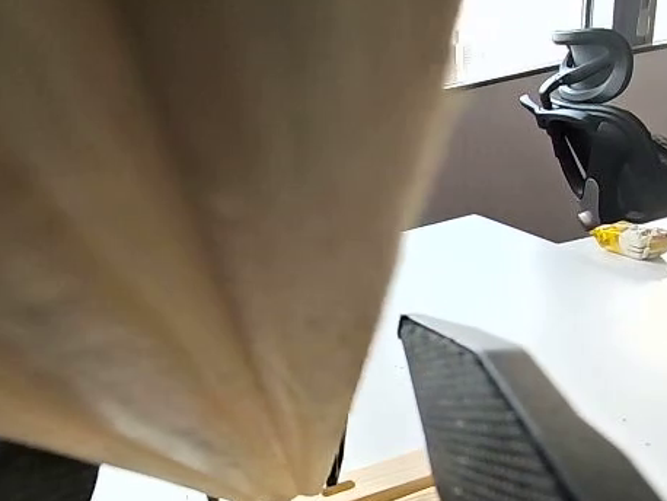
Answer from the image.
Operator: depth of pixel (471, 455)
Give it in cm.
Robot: Approx. 7.2 centimetres.
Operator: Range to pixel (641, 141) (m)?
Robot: Approx. 0.948 metres.
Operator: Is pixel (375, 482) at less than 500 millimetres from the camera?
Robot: Yes.
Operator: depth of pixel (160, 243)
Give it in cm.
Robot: Approx. 5.3 centimetres.
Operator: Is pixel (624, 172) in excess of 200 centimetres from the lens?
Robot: No.
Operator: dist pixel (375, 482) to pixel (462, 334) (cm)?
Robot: Approx. 31.9 centimetres.
